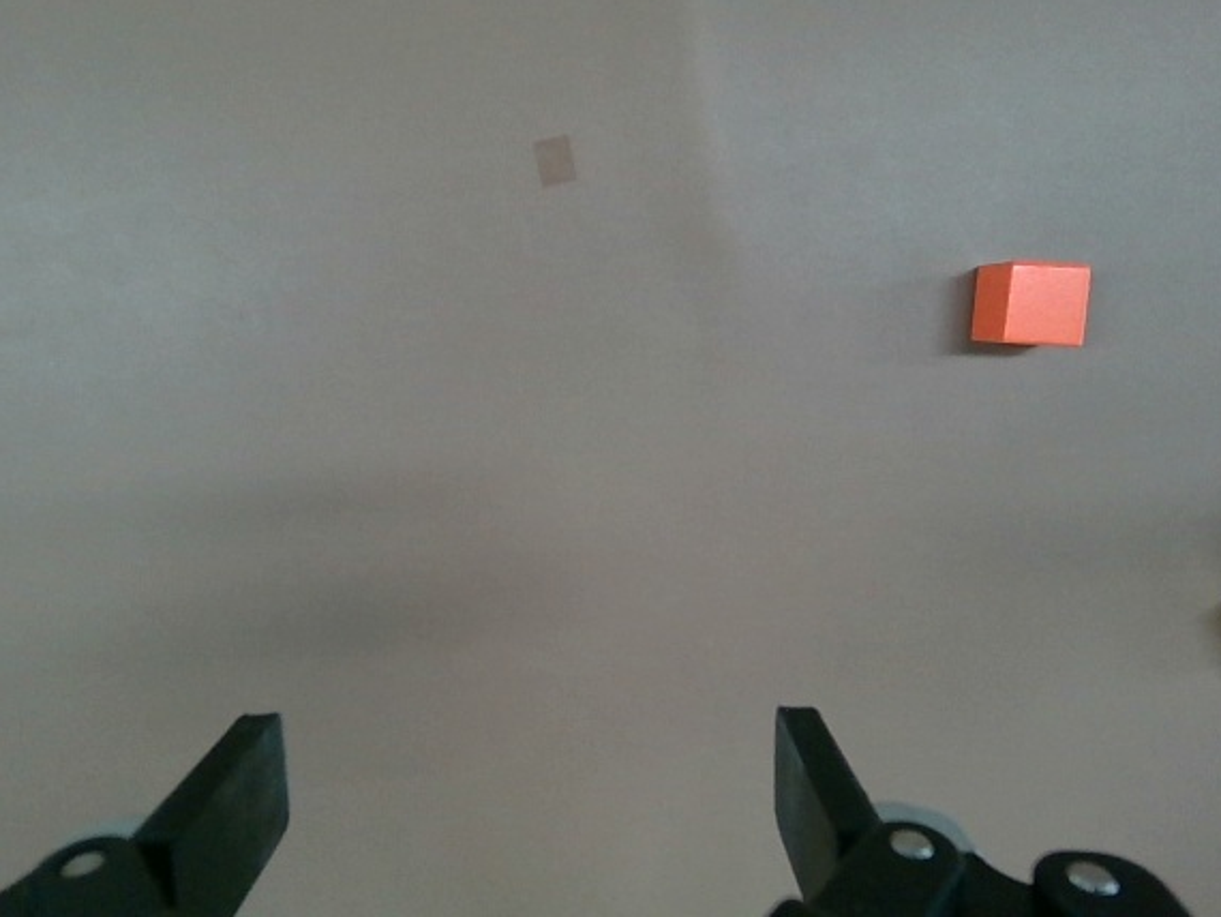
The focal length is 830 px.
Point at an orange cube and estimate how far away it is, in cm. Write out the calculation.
Pixel: (1031, 301)
Edges: (1028, 343), (1034, 259)
Apparent span = sqrt((1034 - 1028)^2 + (343 - 259)^2) = 84 px
Real span ≈ 5.0 cm
Distance = focal length * real span / apparent span = 830 * 5.0 / 84 = 49.4 cm
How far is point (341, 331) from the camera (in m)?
0.559
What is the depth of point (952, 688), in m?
0.578
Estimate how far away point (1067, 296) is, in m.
0.495
